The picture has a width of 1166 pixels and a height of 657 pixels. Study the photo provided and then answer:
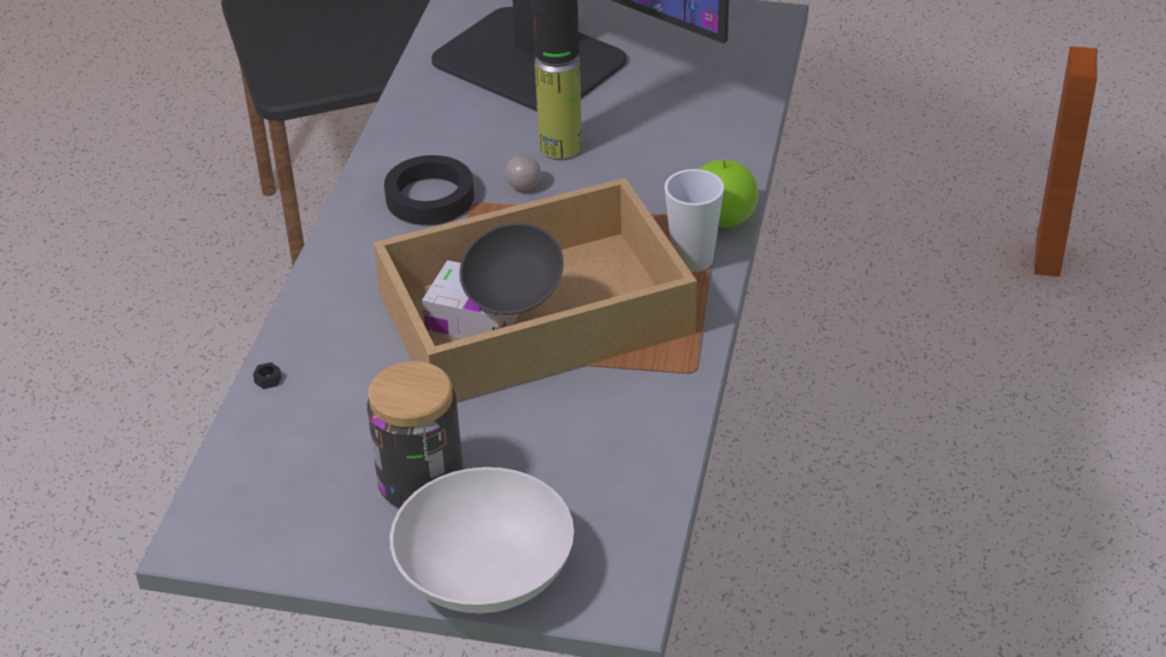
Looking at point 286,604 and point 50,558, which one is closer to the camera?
point 286,604

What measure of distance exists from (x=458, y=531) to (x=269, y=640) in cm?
115.1

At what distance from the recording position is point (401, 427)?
1759mm

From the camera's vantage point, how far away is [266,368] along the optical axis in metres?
1.984

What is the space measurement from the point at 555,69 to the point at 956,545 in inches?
47.29

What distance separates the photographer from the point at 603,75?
7.840ft

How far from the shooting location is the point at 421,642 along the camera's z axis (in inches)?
112.08

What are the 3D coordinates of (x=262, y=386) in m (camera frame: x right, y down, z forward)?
(-0.341, 0.062, 1.970)

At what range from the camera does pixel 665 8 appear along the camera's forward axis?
2220 millimetres

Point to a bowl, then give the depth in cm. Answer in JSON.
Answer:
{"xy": [511, 268], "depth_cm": 200.8}

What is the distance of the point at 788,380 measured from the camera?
3.267 meters

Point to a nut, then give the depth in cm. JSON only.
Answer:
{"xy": [266, 379], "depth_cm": 196.6}

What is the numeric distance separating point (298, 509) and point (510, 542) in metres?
0.219

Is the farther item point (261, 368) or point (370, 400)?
point (261, 368)

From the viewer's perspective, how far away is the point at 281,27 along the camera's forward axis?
3326 mm

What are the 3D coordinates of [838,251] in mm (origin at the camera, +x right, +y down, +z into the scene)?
(488, -147, 3534)

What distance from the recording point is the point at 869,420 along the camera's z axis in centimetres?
318.6

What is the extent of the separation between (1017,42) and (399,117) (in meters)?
2.117

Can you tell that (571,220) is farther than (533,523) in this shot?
Yes
